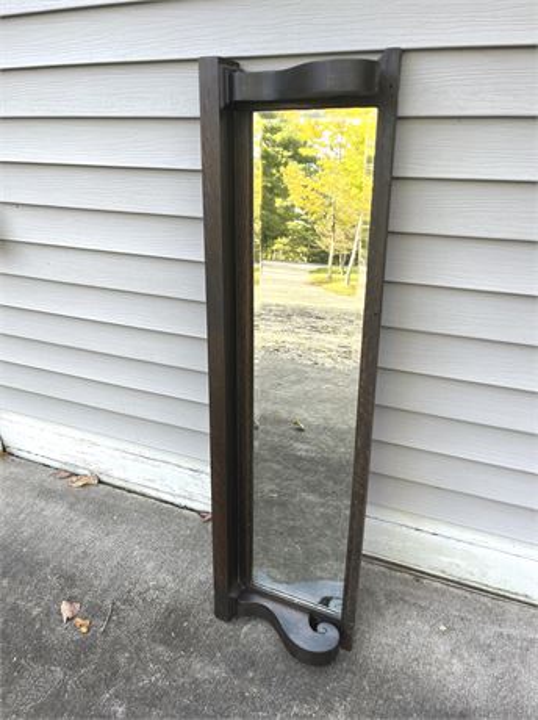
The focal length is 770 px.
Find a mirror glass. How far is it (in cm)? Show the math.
Location: (308, 343)
Endpoints: (299, 597), (318, 113)
Size in pixels = sqrt((318 - 299)^2 + (597 - 113)^2) = 484 px
True size ≈ 95.4 cm
Distance from the camera = focal length * true size / size in pixels = 770 * 95.4 / 484 = 151.8 cm
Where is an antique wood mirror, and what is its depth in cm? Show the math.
Location: (294, 331)
Endpoints: (290, 650), (299, 68)
Size in pixels = sqrt((299 - 290)^2 + (650 - 68)^2) = 582 px
True size ≈ 113.3 cm
Distance from the camera = focal length * true size / size in pixels = 770 * 113.3 / 582 = 149.9 cm
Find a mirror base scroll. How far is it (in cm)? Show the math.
Location: (294, 628)
Endpoints: (240, 595), (337, 653)
Size in pixels = sqrt((337 - 240)^2 + (653 - 595)^2) = 113 px
True size ≈ 23.8 cm
Distance from the camera = focal length * true size / size in pixels = 770 * 23.8 / 113 = 162.2 cm
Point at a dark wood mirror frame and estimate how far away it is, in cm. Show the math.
Location: (236, 321)
Endpoints: (283, 72), (283, 640)
Size in pixels = 640 - 72 = 568 px
True size ≈ 107.9 cm
Distance from the camera = focal length * true size / size in pixels = 770 * 107.9 / 568 = 146.3 cm
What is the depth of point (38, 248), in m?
1.970
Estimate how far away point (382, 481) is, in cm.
183.4
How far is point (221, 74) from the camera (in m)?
1.334
